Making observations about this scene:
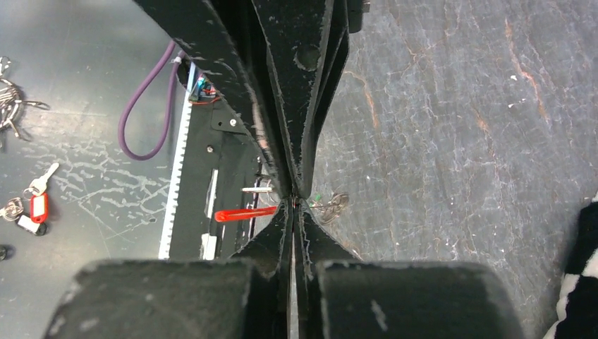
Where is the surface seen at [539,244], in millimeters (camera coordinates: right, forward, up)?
(361, 450, -109)

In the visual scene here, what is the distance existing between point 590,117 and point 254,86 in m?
0.606

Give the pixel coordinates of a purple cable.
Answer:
[130,106]

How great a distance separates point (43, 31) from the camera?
47.1 cm

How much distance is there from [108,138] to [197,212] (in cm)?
17.5

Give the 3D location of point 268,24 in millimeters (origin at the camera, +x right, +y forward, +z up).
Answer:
(-8, 80, 38)

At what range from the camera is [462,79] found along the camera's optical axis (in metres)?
0.479

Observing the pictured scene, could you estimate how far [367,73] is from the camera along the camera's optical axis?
47.8cm

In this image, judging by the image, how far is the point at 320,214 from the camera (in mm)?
450

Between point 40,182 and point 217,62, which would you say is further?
point 40,182

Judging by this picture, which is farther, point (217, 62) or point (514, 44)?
point (514, 44)

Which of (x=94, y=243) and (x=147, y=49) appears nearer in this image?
(x=94, y=243)

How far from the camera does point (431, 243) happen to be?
0.448 metres

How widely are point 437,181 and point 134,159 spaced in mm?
455

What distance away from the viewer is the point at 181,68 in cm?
46.7

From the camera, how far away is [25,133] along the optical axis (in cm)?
45.1

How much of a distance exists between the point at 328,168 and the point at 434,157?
6.38 inches

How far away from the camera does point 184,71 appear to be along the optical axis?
46.8cm
